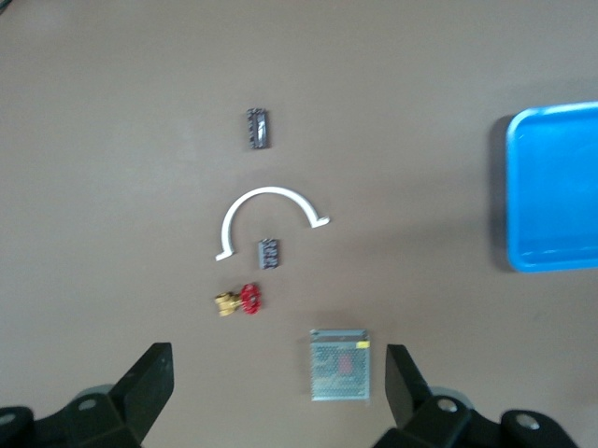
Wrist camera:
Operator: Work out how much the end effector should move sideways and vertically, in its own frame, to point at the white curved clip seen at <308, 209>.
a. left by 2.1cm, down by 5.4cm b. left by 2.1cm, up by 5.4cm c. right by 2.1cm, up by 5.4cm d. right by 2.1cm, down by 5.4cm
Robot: c
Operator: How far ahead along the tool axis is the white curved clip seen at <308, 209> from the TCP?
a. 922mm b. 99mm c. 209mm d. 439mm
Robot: d
